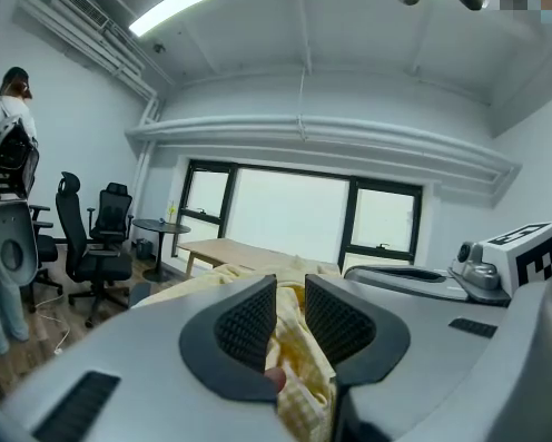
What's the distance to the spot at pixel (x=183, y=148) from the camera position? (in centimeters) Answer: 260.4 centimeters
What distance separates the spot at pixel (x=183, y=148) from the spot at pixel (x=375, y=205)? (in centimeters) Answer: 322.1 centimeters
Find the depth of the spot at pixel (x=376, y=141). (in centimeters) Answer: 143.7 centimeters
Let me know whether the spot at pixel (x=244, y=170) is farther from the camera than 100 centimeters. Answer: Yes
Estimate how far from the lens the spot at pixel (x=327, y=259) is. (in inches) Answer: 86.5 inches
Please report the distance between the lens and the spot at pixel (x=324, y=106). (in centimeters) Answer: 179.5 centimeters
